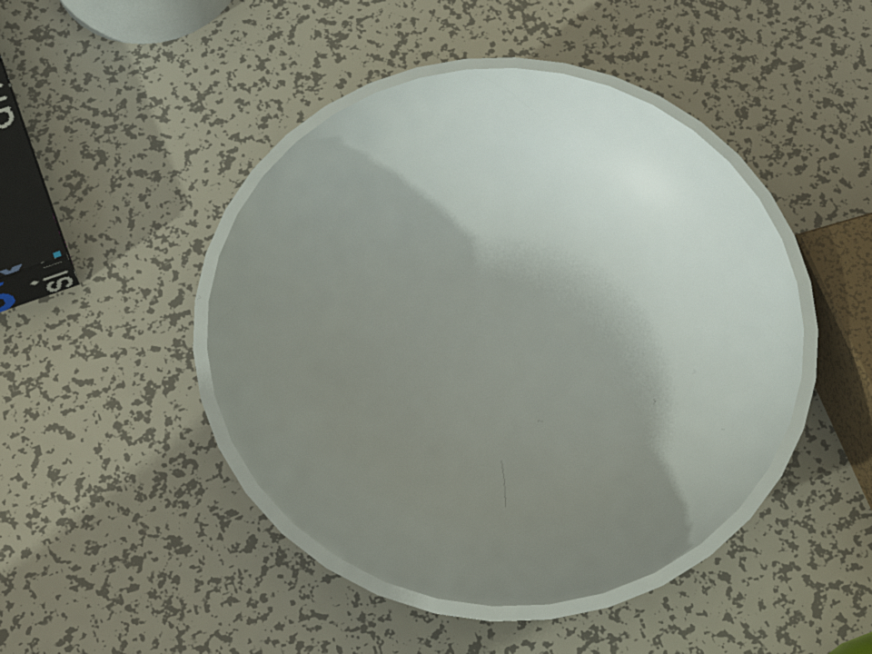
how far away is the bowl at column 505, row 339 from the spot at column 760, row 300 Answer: About 0.060 m
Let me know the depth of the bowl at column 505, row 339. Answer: About 0.374 m
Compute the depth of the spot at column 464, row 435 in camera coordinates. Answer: About 0.364 m
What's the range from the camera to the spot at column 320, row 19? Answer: About 0.419 m
